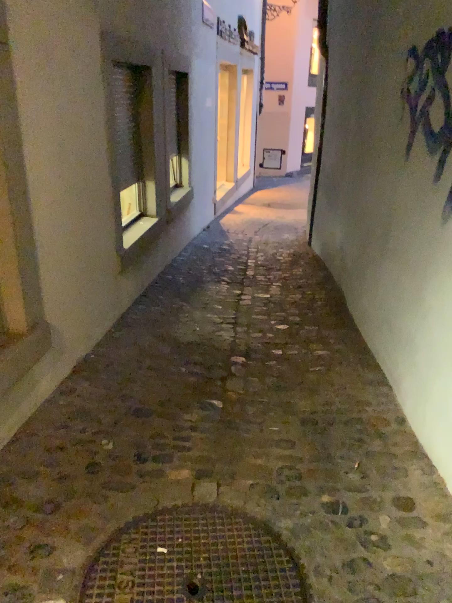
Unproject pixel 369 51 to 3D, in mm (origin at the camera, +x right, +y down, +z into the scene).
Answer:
(1022, -1718, 3521)

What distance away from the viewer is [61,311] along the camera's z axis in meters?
2.51

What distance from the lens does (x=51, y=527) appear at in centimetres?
170

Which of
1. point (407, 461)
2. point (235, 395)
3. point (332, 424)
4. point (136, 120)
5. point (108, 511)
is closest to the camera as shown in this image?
point (108, 511)

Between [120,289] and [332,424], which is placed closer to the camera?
[332,424]

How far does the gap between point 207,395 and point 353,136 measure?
2592mm

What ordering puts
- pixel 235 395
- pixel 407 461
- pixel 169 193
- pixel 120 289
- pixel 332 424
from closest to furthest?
pixel 407 461 → pixel 332 424 → pixel 235 395 → pixel 120 289 → pixel 169 193

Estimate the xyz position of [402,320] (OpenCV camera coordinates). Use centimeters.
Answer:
(90, 13, 251)

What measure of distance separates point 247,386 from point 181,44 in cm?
336

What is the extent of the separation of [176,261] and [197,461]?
3.05 m

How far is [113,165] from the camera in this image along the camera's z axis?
3.21 meters

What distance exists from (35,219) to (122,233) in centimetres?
133

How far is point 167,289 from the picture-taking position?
4102 millimetres

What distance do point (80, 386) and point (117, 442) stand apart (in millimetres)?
510

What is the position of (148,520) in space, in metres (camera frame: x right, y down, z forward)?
(-0.27, 0.80, 1.76)

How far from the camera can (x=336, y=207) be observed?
456cm

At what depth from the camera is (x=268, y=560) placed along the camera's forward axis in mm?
1625

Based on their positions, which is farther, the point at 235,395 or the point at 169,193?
the point at 169,193

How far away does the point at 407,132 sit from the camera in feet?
8.56

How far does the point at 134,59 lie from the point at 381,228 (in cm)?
201

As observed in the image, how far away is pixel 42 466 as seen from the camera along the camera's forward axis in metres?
1.97

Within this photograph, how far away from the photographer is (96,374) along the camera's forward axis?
106 inches

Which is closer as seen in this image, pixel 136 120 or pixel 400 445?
pixel 400 445
